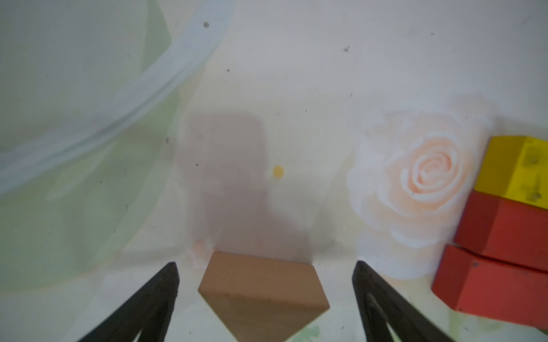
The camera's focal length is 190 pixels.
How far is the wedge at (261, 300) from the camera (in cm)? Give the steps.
Physical span ≈ 5.7 cm
Edge pixels: (199, 292), (327, 310)
Apparent span = √((327 − 199)² + (310 − 292)²) = 129 px
Depth = focal length × physical span ÷ apparent span = 190 × 5.7 ÷ 129 = 8.4 cm
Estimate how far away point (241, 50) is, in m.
0.099
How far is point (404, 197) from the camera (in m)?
0.111
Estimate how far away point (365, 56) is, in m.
0.102
